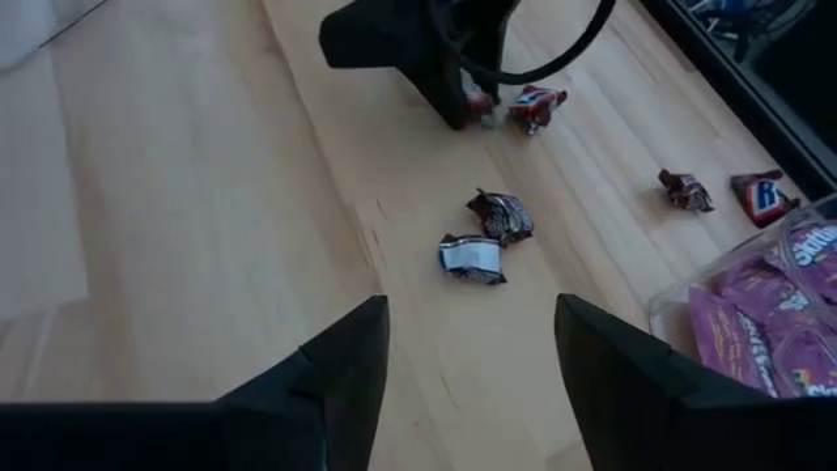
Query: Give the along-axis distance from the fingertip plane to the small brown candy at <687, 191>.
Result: 20.3cm
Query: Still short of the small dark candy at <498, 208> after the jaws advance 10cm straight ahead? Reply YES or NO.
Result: YES
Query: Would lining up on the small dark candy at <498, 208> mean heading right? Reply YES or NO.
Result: YES
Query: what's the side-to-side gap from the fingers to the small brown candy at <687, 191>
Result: right 18.1cm
